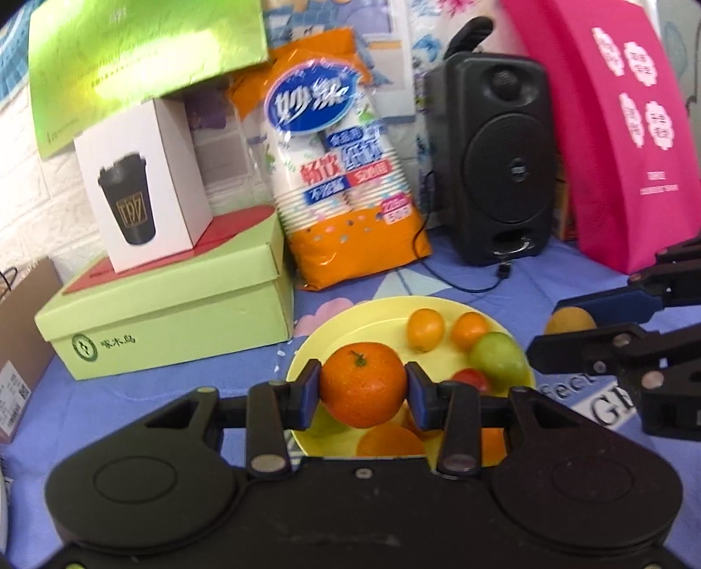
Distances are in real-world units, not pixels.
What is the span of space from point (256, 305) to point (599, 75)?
17.56 inches

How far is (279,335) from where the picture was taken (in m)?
0.29

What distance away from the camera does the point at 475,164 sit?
0.30 meters

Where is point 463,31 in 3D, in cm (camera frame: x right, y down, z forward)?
(11.5, -29.5, 27.3)

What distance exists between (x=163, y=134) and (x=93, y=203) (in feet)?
0.33

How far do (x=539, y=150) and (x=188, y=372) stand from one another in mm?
424

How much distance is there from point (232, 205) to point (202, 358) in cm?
20.2

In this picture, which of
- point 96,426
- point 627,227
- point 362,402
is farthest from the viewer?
point 627,227

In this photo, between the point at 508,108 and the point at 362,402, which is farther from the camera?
the point at 508,108

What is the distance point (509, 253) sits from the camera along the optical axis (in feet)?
1.18

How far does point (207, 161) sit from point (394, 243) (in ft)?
0.82

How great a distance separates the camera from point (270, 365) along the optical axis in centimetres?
28.2

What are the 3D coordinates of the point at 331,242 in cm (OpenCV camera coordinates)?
(-3.1, -4.8, 32.9)

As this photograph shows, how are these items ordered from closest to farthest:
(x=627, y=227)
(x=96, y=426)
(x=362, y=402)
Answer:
(x=362, y=402) < (x=96, y=426) < (x=627, y=227)

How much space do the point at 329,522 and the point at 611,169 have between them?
1.291ft

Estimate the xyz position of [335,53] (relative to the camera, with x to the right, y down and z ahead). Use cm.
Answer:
(-3.0, -26.7, 29.9)

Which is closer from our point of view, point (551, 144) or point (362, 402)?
point (362, 402)

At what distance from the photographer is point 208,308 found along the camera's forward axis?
0.864 feet

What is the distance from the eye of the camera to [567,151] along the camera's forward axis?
31.3 centimetres

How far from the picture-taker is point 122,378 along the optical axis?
0.888ft

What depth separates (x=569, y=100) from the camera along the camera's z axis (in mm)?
272

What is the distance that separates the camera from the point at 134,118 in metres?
0.21
